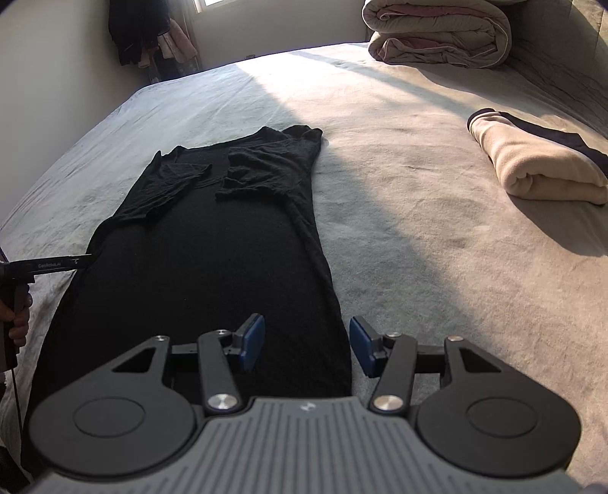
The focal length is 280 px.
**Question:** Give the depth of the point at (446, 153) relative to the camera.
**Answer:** 33.6 cm.

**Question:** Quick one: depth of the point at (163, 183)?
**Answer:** 40.9 cm.

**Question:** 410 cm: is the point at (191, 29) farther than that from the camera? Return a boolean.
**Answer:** False

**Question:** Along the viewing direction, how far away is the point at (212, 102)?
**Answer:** 70.7 cm.

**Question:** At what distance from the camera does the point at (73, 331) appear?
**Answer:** 24.1 cm.

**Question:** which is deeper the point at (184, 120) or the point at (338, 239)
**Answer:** The point at (184, 120).

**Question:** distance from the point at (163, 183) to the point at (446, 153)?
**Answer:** 43.0 cm.

